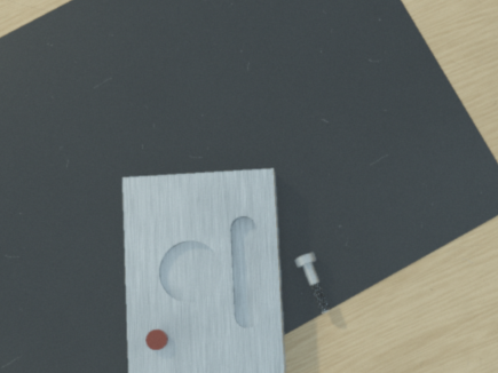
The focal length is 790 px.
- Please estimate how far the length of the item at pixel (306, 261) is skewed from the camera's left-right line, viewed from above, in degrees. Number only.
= 69
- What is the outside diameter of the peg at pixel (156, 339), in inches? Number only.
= 0.6
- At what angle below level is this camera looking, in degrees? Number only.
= 79
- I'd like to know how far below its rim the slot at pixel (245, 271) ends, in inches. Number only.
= 0.3
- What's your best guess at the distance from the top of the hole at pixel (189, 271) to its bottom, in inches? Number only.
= 0.2
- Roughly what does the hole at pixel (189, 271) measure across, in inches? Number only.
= 1.8
